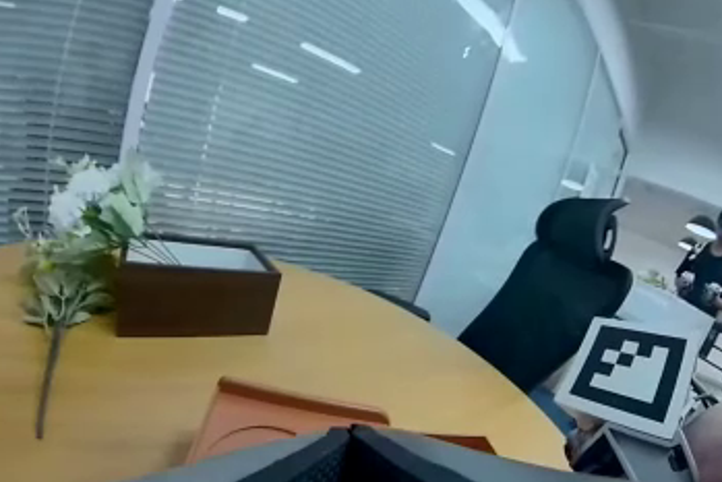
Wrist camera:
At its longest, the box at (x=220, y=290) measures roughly 7.7 inches.
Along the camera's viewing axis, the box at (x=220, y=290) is 14.6 inches out.
